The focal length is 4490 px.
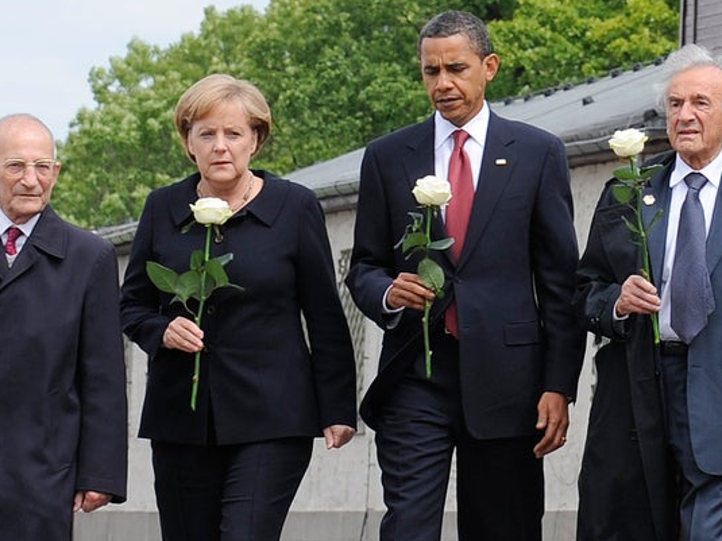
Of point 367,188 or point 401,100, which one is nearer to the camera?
point 367,188

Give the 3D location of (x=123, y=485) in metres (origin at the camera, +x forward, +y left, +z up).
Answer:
(15.41, 0.81, -0.74)

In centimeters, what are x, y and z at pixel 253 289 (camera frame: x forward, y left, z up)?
(1606, 39, -7)

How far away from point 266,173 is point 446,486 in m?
1.73

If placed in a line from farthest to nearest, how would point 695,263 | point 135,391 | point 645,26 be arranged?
point 645,26
point 135,391
point 695,263

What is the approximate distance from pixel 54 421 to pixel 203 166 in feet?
4.28

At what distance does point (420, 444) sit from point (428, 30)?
1.53 meters

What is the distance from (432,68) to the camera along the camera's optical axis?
15.9 m

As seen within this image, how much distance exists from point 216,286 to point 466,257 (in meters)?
0.89

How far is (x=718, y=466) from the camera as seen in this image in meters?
14.6

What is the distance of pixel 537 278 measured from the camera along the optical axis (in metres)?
16.1

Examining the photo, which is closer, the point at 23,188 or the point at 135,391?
the point at 23,188

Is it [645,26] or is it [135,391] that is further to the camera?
[645,26]

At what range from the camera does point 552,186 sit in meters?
16.2

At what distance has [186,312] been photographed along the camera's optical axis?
53.3ft

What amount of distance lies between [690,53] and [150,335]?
219cm

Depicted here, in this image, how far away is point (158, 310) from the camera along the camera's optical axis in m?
16.6

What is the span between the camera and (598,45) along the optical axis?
7257cm

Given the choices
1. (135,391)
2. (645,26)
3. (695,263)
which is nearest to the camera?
(695,263)

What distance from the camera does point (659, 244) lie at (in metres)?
15.2

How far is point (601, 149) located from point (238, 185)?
1796cm

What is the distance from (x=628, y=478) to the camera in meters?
15.0

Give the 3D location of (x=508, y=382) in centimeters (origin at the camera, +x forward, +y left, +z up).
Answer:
(1578, -52, -39)
